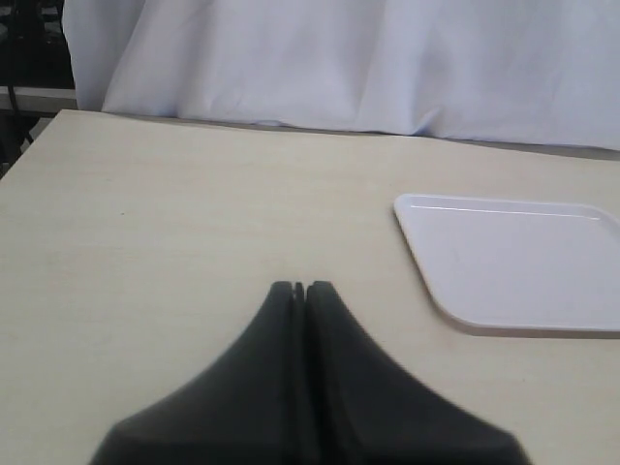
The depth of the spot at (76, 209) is 46.7 centimetres.
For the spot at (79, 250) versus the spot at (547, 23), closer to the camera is the spot at (79, 250).
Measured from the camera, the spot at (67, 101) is 70.5 centimetres away.
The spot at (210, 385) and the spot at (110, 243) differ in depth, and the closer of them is the spot at (210, 385).
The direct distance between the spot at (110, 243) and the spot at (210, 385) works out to 39.4 centimetres.
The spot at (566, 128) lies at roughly 68.2 centimetres from the camera.
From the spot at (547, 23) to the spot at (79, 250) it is 60.0 centimetres.
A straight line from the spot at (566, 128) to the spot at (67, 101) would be 71.9 centimetres long.
